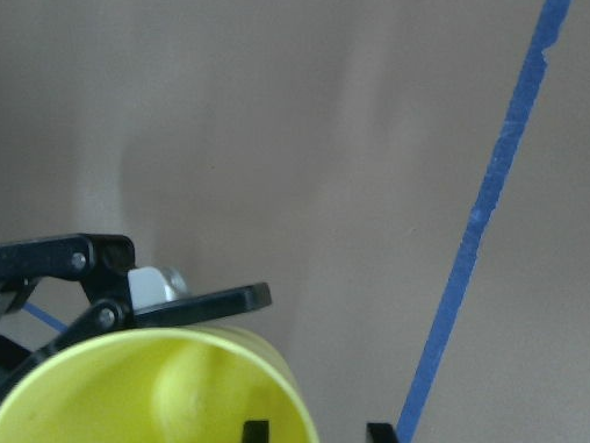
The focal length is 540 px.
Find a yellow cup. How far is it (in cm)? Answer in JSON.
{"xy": [146, 385], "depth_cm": 19.8}
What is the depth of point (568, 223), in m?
0.24
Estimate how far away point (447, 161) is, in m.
0.26
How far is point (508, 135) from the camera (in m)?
0.25
